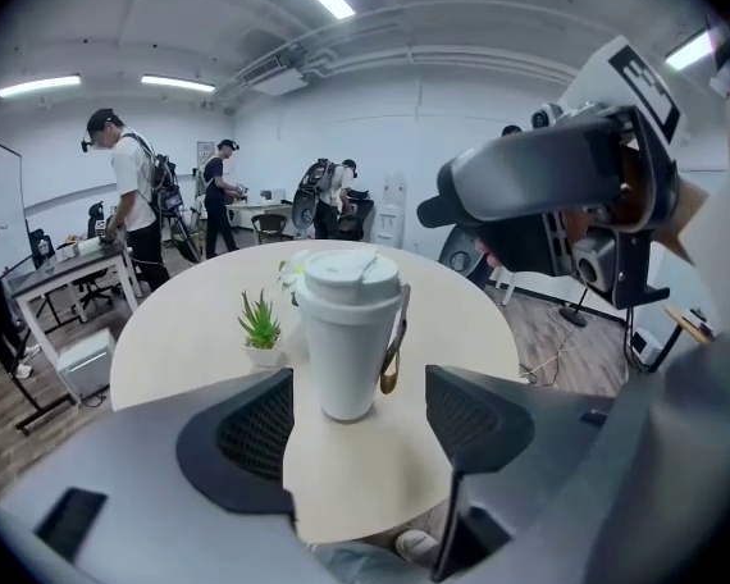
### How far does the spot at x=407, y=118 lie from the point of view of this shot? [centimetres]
200

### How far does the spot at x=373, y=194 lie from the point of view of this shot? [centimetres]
259

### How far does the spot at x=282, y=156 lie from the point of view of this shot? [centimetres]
295

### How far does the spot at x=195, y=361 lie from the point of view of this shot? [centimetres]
25

